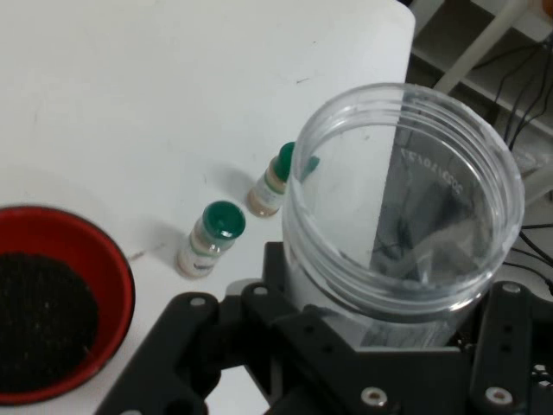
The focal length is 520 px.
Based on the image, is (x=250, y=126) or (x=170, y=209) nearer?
(x=170, y=209)

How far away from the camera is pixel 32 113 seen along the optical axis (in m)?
0.52

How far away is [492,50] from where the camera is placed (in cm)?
135.0

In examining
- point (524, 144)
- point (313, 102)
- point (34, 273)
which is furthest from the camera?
point (524, 144)

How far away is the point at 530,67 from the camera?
1.43 meters

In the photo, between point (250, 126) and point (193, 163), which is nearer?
point (193, 163)

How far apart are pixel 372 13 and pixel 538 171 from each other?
14.30 inches

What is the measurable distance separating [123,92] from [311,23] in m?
0.30

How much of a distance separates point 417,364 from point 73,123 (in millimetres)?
496

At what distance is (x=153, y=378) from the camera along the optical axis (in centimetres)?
10.7

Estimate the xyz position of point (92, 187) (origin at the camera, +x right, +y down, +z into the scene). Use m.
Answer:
(-0.178, -0.019, 0.509)

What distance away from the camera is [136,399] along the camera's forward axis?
0.10 meters

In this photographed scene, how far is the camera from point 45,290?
16.76 inches

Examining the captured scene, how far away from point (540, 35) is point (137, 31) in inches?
37.29

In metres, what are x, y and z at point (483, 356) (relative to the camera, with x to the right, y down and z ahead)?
(0.043, 0.031, 0.109)

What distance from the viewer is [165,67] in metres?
0.61

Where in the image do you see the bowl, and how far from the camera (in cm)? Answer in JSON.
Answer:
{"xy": [111, 260], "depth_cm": 42.8}

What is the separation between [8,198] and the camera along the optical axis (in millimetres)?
475
